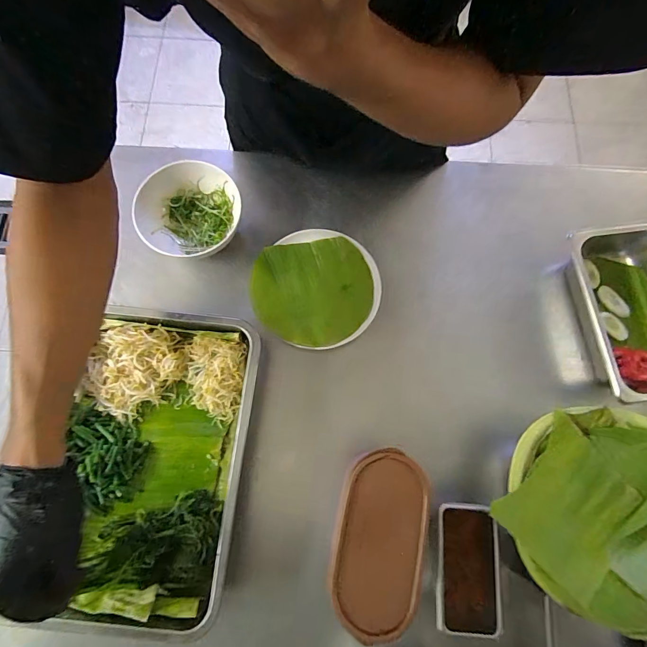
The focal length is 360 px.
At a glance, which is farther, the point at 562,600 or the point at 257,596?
the point at 257,596

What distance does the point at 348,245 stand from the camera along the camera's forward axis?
59.9 cm

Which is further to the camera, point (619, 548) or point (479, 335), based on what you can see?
point (479, 335)

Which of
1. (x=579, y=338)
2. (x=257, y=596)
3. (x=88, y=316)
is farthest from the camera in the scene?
(x=579, y=338)

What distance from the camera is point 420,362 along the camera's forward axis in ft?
1.948

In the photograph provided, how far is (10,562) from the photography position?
0.942 ft

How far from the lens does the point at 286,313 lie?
55.1 cm

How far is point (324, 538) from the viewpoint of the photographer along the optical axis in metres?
0.494

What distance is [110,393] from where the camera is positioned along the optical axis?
522 millimetres

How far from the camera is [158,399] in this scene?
0.532 meters

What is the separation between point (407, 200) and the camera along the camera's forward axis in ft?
2.108

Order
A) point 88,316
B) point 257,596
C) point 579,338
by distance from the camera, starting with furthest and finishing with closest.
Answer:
point 579,338, point 257,596, point 88,316

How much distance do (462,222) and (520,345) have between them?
0.231m

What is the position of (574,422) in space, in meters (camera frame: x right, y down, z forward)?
(0.314, 0.124, 0.453)

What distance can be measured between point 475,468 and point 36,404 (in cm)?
54.9

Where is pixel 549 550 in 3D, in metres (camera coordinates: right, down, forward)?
(0.259, 0.260, 0.414)

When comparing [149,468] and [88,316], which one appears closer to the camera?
[88,316]

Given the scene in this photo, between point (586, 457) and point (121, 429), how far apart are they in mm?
617

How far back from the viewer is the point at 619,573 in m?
0.406

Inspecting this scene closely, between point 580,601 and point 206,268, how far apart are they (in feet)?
2.211

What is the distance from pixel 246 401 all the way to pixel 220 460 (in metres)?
0.105

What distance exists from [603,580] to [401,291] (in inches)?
17.40

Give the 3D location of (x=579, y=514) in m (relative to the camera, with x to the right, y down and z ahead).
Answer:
(0.301, 0.224, 0.426)
